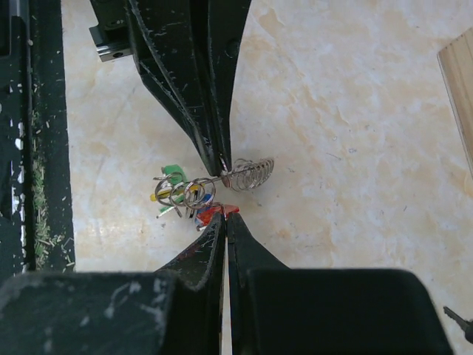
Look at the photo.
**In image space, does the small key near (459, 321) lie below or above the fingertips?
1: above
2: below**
2

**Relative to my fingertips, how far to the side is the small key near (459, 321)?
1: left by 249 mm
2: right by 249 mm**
2

